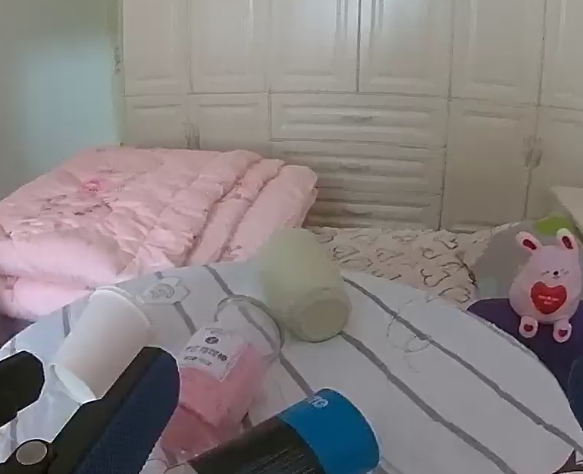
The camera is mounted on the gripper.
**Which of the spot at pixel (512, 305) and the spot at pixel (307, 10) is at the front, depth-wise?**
the spot at pixel (512, 305)

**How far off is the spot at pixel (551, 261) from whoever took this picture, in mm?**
612 mm

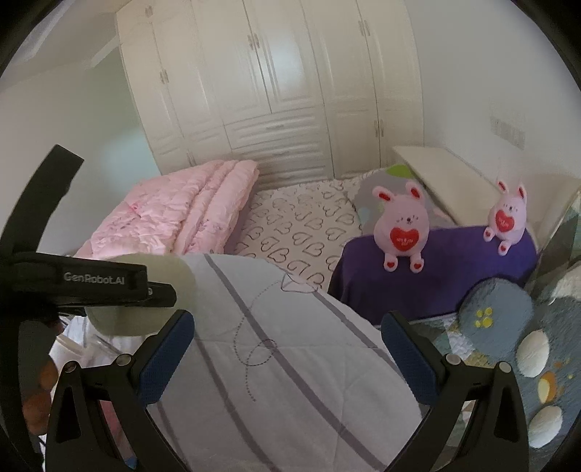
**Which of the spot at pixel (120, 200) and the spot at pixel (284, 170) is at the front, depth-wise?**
the spot at pixel (284, 170)

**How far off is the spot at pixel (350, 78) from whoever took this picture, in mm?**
1200 mm

